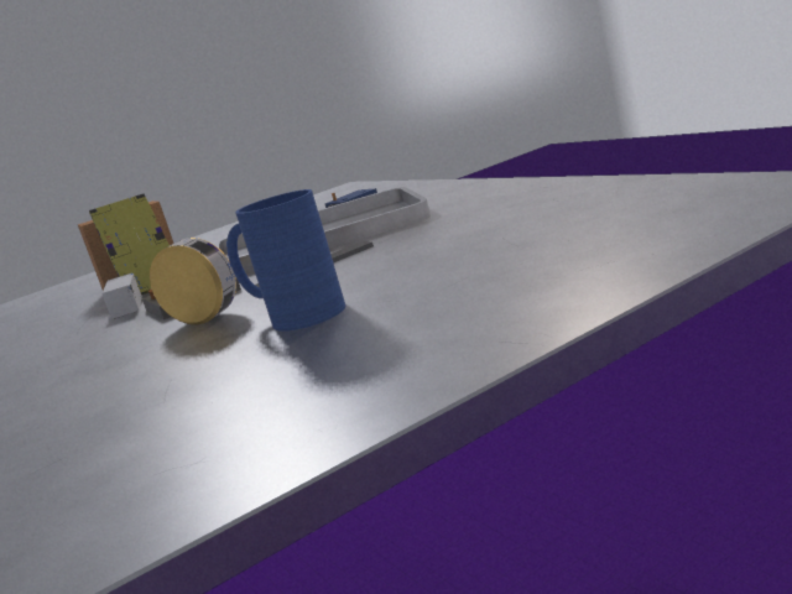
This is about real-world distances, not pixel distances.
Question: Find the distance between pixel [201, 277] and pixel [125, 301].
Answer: 8.0 in.

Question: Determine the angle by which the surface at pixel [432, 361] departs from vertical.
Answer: 90°.

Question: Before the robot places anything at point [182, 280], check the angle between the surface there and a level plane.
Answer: 90°.

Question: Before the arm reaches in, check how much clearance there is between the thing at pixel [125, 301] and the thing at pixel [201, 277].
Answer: 4.8 in.

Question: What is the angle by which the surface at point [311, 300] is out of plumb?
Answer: 0°.

